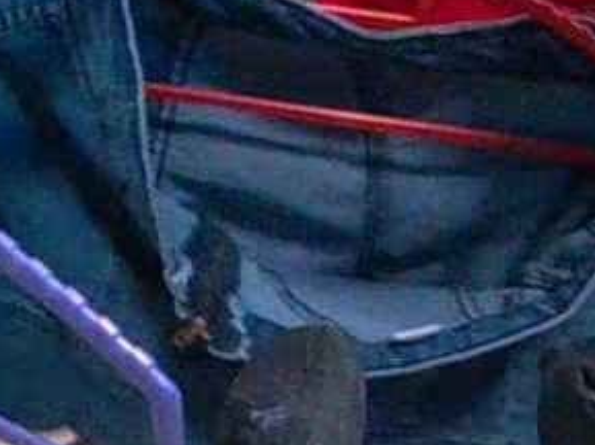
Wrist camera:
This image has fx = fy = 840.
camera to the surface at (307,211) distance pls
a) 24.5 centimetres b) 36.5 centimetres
b)
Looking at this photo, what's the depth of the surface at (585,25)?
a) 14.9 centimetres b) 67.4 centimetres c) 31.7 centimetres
c)
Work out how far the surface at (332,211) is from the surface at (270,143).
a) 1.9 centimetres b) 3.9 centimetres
b)
